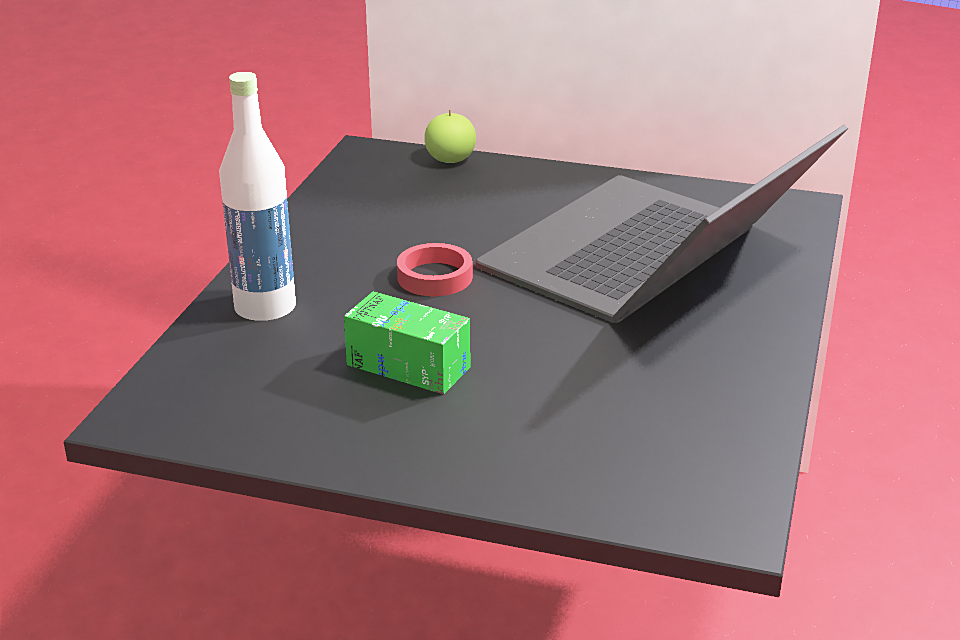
[request] Tell me the distance from the viewpoint to the laptop seen at [633, 240].
[reply] 6.0 feet.
[request] What's the length of the vector from the bottle seen at [255, 212] to the laptop seen at [633, 240]?
[reply] 1.7 feet.
[request] Do you think point [467, 140] or the box seen at [407, 342] is closer to the camera?
[reply] The box seen at [407, 342].
[request] Using depth, how far is the box seen at [407, 342] from point [611, 299]?
[reply] 1.0 feet.
[request] how much farther is point [794, 619] compared to the bottle seen at [255, 212]
[reply] 1.6 feet.
[request] Find the distance between point [17, 173] and the camera.
[reply] 11.3 feet.
[request] depth of point [360, 351]
[reply] 5.2 feet.
[request] does point [229, 162] exceed 2 feet in distance from the camera
[reply] Yes.
